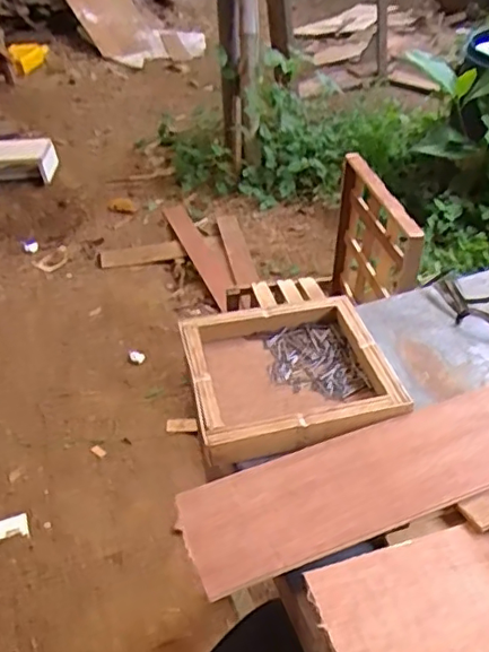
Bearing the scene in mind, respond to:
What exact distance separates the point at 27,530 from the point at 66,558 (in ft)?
0.479

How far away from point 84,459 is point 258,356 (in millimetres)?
896

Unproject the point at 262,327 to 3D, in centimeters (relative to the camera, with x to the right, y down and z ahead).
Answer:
(2.5, 0.4, 84.1)

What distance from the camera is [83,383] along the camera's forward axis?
1.838 metres

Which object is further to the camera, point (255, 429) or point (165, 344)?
point (165, 344)

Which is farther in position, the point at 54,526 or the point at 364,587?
the point at 54,526

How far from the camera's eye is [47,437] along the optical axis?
64.93 inches

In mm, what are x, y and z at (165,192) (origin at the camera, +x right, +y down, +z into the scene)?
(-337, -570, 2838)

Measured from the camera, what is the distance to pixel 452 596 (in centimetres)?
49.5

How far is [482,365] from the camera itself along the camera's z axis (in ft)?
2.526

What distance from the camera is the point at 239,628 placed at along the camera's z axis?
2.388ft

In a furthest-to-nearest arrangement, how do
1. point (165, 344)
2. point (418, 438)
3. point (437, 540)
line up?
point (165, 344) → point (418, 438) → point (437, 540)

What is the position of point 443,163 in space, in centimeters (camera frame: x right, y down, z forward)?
(75.0, -60.4, 237.7)

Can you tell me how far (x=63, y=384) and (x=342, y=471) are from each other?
139.7cm

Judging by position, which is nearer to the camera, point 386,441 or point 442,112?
point 386,441

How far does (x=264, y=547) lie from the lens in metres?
0.542

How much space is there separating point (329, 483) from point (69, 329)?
163.5 centimetres

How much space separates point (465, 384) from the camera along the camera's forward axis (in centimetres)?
74.6

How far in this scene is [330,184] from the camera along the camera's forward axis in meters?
2.569

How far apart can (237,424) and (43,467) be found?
103.7 centimetres

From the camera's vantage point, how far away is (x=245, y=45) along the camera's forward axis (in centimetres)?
258.8

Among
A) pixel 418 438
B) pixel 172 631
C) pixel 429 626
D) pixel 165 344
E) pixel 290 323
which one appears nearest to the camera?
pixel 429 626

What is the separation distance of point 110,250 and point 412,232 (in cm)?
151.0
